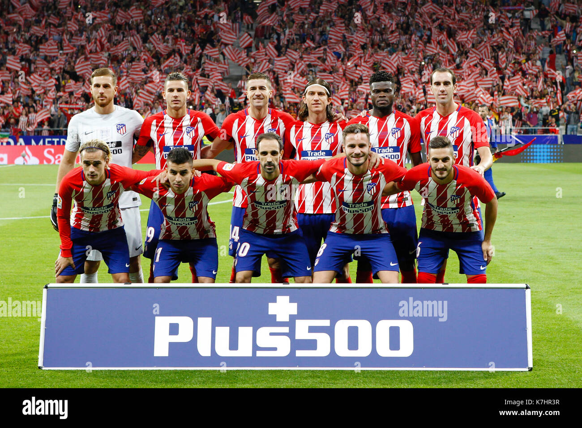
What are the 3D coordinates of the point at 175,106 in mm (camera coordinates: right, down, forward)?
(-1037, -969, 6074)

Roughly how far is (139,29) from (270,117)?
29.4 metres

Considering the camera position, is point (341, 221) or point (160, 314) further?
point (341, 221)

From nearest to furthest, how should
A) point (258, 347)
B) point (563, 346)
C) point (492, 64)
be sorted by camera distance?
point (258, 347) < point (563, 346) < point (492, 64)

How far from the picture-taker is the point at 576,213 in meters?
12.5

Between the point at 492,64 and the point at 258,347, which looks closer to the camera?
the point at 258,347

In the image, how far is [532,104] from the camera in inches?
1061

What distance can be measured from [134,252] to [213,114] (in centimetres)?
2124

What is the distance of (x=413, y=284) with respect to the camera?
424cm

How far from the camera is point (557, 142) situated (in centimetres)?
2430

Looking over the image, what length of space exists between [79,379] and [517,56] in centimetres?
2984

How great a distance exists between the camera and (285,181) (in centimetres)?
546

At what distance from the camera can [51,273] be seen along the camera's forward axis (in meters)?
7.91

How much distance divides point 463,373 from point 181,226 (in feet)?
8.08

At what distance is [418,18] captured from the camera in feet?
109

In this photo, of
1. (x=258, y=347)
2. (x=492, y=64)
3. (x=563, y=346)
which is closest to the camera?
(x=258, y=347)

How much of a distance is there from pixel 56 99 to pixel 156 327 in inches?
1062

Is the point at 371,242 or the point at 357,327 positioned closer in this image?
the point at 357,327

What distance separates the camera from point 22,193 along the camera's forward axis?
616 inches

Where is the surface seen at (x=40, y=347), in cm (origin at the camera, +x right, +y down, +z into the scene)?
(-161, 86, 434)

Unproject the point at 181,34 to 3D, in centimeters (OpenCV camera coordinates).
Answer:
(-537, -880, 3312)

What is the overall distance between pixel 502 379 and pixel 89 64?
30229 millimetres

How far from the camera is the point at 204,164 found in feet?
18.8
